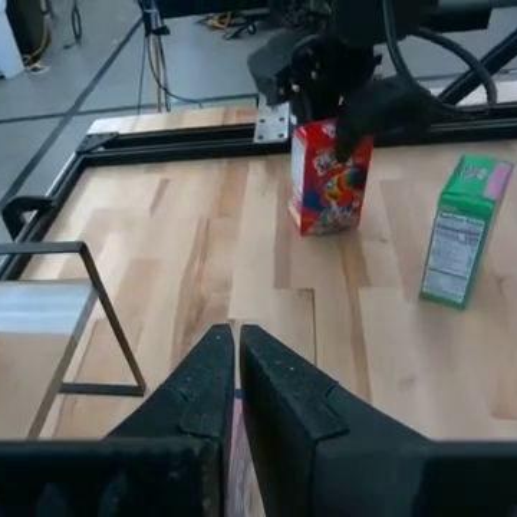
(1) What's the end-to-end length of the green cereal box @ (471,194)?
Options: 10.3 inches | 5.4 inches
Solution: 5.4 inches
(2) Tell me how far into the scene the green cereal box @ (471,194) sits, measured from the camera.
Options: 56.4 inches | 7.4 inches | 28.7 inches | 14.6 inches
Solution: 14.6 inches
